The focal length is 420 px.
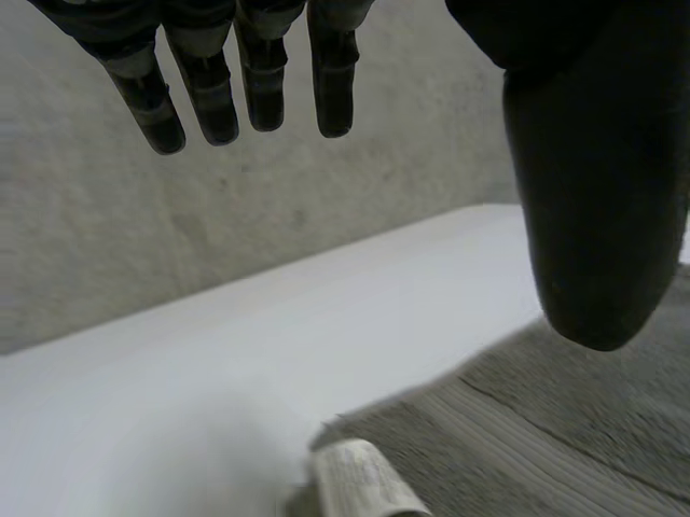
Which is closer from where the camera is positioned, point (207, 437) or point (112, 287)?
point (207, 437)

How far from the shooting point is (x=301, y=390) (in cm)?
34.0

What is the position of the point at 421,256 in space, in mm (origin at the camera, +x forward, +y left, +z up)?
(646, -114, 8)

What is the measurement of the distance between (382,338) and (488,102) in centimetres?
74.3

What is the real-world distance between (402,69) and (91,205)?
58.3 cm

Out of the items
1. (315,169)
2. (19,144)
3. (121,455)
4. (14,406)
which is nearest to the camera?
(121,455)

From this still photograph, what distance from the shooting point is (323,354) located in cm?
39.2

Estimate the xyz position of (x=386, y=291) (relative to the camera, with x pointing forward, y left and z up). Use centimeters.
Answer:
(52.7, -5.0, -3.6)

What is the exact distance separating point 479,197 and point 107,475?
2.872ft

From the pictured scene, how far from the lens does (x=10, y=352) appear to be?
20.74 inches

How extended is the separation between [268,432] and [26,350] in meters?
0.42

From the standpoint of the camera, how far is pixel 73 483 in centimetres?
27.9

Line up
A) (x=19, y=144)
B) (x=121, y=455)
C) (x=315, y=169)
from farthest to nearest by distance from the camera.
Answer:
(x=315, y=169), (x=19, y=144), (x=121, y=455)

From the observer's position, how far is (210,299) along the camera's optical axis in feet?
1.98

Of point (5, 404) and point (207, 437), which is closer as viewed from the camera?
point (207, 437)

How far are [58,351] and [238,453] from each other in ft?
1.19

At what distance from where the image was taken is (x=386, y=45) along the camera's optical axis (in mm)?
769

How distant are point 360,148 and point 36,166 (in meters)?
0.49

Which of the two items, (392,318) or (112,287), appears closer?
(392,318)

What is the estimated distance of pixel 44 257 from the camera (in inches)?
21.08

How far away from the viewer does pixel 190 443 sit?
11.75 inches

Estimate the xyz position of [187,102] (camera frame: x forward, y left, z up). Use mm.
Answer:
(598, 226, 227)

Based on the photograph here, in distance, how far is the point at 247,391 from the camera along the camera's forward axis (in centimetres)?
35.1
